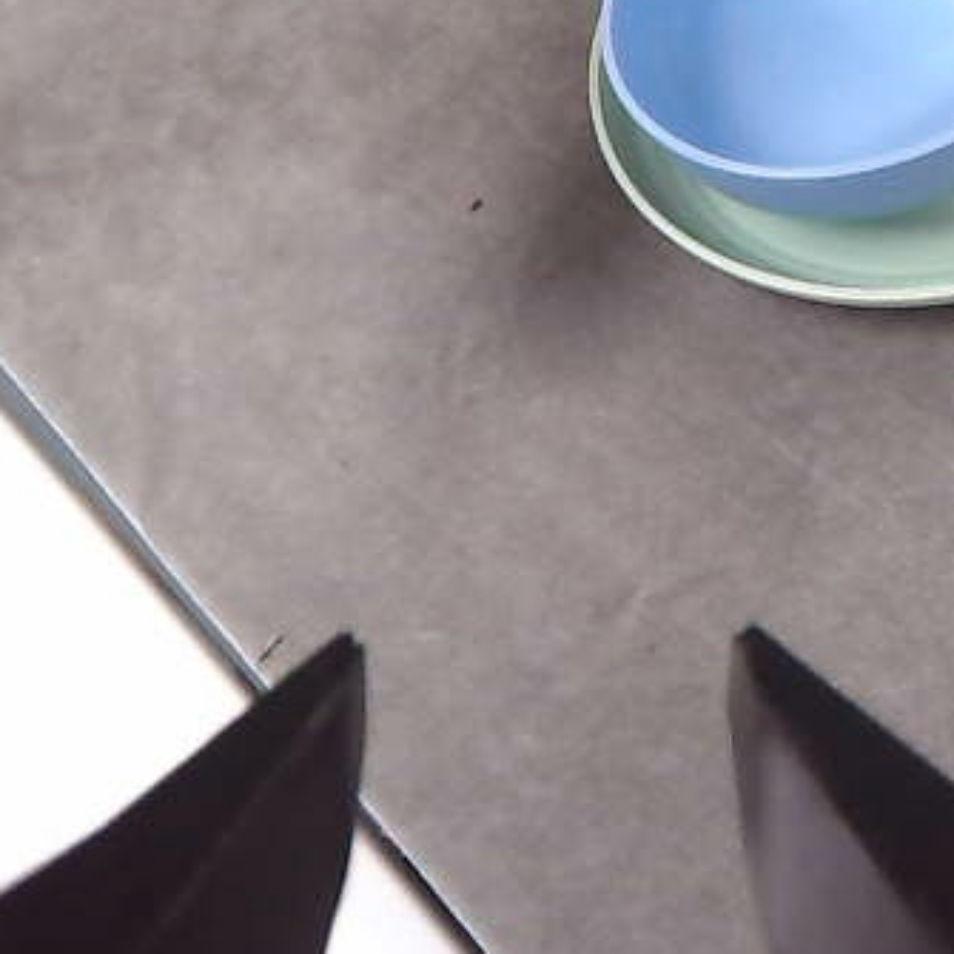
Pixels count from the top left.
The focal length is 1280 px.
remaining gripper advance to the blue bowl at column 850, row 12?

0.311 m

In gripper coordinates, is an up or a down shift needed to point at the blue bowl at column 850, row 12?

up

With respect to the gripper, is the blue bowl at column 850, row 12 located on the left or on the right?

right

